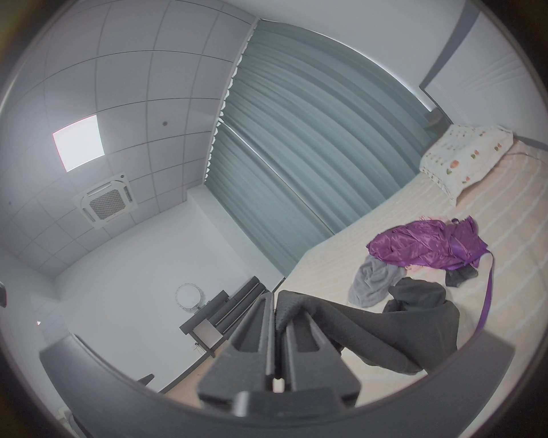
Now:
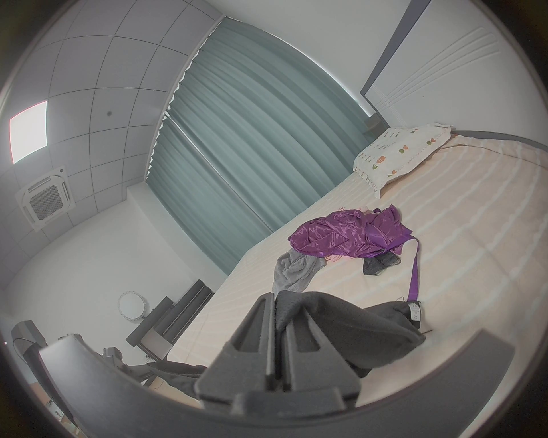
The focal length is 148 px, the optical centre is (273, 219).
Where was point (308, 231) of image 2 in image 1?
[391, 239]
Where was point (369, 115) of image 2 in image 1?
[430, 110]
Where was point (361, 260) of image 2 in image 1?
[443, 272]
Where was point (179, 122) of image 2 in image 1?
[233, 127]
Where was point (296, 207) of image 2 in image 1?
[359, 208]
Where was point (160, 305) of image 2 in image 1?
[216, 298]
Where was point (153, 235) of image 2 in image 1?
[212, 232]
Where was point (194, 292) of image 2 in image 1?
[249, 287]
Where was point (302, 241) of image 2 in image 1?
[384, 249]
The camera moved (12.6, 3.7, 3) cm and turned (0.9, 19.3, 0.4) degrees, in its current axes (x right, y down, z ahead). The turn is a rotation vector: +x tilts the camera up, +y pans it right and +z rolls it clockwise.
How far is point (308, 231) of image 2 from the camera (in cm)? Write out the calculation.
Match in image 1: (391, 239)
Lens distortion: too large to triangulate
Depth ≈ 52.6 cm
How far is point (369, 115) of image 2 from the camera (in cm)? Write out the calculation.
Match in image 1: (430, 110)
Lens distortion: too large to triangulate
Depth ≈ 106.4 cm
